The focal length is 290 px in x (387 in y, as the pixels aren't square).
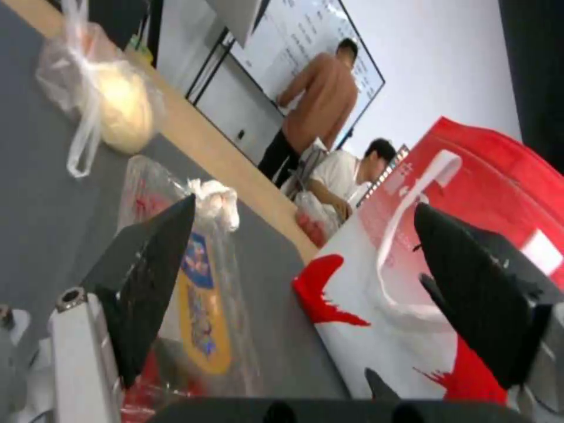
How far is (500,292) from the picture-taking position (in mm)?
81

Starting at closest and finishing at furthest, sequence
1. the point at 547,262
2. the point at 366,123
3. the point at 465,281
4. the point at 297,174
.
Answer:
1. the point at 465,281
2. the point at 547,262
3. the point at 297,174
4. the point at 366,123

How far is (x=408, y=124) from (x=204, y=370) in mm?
3585

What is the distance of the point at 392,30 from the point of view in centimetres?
287.6

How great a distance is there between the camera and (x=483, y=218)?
10.54 inches

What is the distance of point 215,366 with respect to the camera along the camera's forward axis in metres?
0.225

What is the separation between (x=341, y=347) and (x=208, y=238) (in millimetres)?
197

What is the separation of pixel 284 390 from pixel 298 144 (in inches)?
87.28

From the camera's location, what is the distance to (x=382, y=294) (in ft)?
0.982

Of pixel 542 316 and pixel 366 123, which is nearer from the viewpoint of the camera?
pixel 542 316

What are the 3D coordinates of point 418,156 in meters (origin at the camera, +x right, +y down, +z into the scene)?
(0.176, -0.054, 0.365)

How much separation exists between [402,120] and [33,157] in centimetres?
354.8

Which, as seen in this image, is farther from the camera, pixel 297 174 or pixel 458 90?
pixel 458 90

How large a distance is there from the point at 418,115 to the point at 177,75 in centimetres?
266.4

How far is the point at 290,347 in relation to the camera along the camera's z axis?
1.099 feet

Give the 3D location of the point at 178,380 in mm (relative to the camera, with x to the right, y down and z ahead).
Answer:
(-69, 85, 189)

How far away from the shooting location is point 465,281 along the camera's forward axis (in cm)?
9.5

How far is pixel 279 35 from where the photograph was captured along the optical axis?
2.707 meters

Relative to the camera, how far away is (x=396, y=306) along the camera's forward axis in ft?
0.959

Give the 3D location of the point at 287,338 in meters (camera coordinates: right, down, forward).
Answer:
(0.007, 0.113, 0.343)

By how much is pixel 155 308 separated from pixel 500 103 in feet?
14.693

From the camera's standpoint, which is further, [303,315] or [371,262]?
[303,315]

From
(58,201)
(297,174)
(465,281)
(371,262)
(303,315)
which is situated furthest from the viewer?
(297,174)
